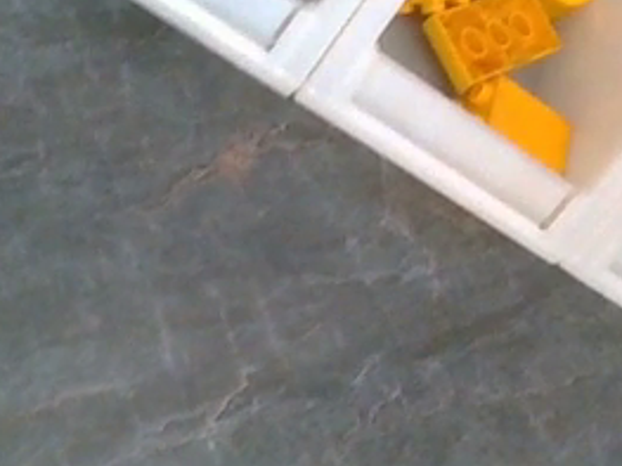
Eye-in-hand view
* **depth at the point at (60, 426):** 10.5in
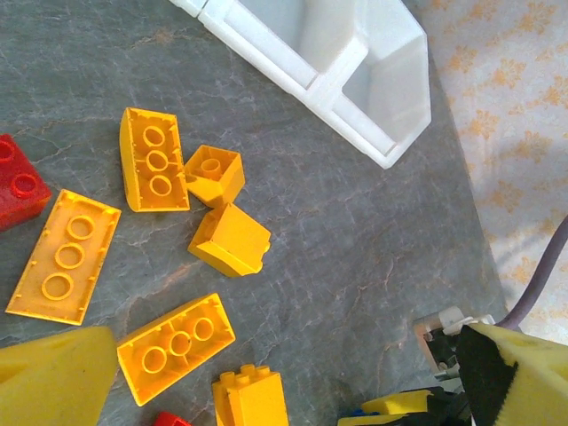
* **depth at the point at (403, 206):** 17.3in
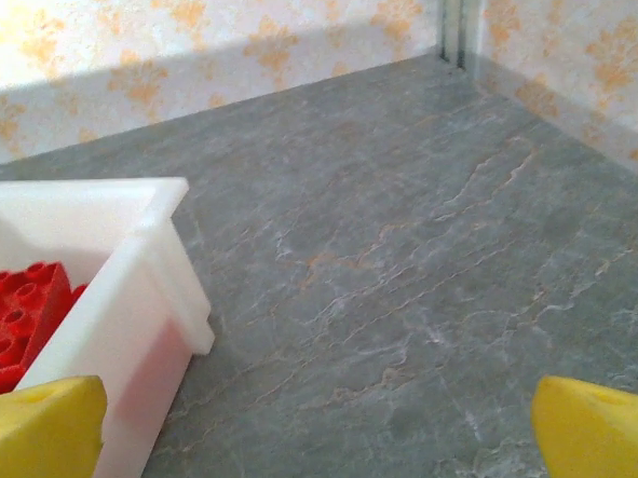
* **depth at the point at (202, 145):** 14.8in
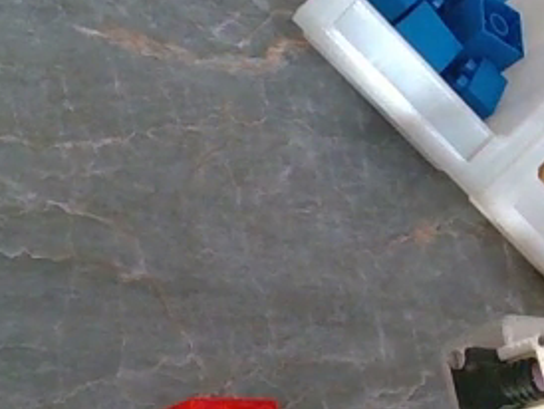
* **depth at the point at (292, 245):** 13.1in
